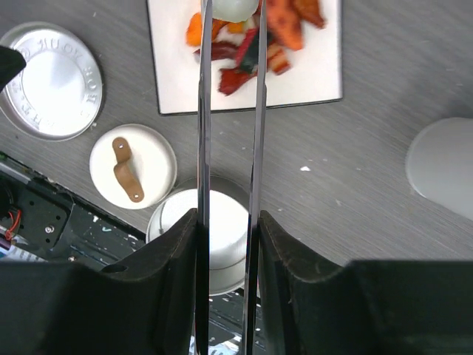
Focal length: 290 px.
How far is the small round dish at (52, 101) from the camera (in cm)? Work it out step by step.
Actual size ≈ 14.0 cm
Edges: (51, 24), (51, 140)
Apparent size = 140 - 24 = 116 px
Distance = focal length * actual size / apparent size = 290 * 14.0 / 116 = 35.0 cm
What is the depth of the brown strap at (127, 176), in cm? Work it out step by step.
Actual size ≈ 8.2 cm
Edges: (115, 138), (135, 202)
Apparent size = sqrt((135 - 115)^2 + (202 - 138)^2) = 67 px
Distance = focal length * actual size / apparent size = 290 * 8.2 / 67 = 35.5 cm
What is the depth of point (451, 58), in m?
0.335
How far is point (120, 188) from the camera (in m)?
0.362
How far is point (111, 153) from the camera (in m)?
0.353
